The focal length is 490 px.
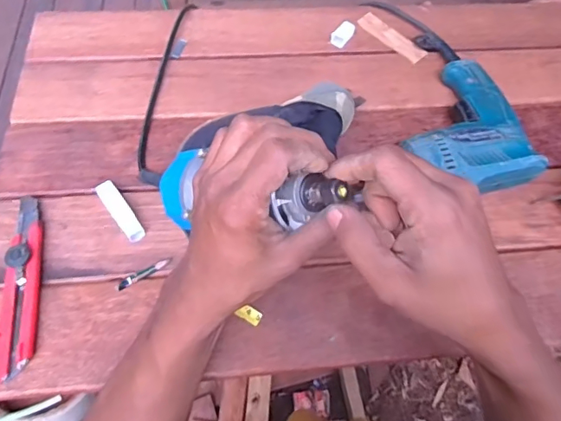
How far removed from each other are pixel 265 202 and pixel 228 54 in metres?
0.37

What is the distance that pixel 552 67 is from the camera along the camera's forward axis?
0.63 m

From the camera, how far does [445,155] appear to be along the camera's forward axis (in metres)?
0.48

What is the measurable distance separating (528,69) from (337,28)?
25.5 centimetres

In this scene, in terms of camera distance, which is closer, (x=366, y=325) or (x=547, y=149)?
(x=366, y=325)

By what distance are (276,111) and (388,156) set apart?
222 millimetres

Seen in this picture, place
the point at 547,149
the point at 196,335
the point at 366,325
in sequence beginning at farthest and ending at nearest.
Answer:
the point at 547,149 → the point at 366,325 → the point at 196,335

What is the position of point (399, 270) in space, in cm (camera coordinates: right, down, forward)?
(7.0, 3.4, 29.5)

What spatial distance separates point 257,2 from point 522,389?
1150 millimetres

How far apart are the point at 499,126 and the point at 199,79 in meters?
0.34

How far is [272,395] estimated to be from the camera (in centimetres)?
141.8

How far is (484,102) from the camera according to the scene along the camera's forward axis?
538mm

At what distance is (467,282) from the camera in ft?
0.96

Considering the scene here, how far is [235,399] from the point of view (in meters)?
1.40

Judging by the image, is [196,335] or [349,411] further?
[349,411]

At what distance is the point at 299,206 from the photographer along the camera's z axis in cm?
33.7

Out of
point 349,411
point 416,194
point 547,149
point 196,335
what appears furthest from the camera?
point 349,411

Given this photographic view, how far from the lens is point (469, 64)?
0.57 metres

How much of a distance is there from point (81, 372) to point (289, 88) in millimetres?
366

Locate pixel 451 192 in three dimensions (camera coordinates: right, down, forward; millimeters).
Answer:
(99, -11, 289)

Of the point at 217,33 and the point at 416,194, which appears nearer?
the point at 416,194

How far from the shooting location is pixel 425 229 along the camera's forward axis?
0.28 metres

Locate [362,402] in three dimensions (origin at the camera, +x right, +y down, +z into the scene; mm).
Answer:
(223, 517, 1421)
